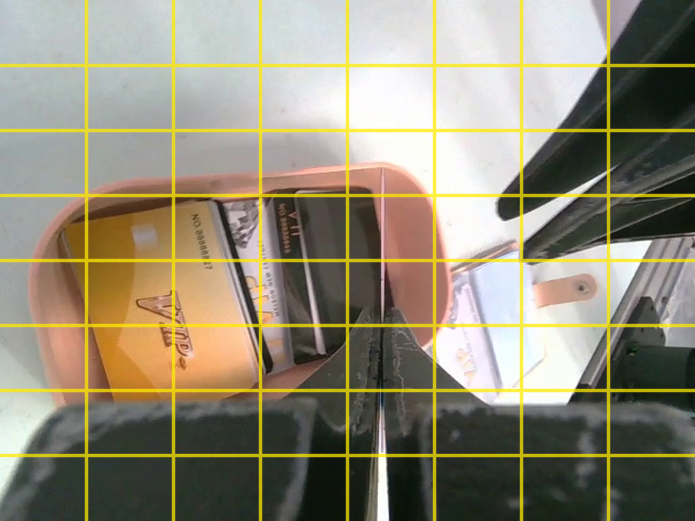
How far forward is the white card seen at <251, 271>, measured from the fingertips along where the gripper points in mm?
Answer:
58 millimetres.
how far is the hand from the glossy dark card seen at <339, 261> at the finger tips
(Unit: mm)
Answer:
107 millimetres.
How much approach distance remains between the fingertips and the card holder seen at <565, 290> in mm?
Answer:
144 millimetres.
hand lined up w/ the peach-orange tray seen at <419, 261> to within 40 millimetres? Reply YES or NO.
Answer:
NO.
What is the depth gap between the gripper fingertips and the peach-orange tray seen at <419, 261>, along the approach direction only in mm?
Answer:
94 millimetres.
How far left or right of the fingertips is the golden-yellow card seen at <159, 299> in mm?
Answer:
Left: 92 millimetres.
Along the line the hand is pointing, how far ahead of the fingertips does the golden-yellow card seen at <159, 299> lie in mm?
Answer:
28 millimetres.
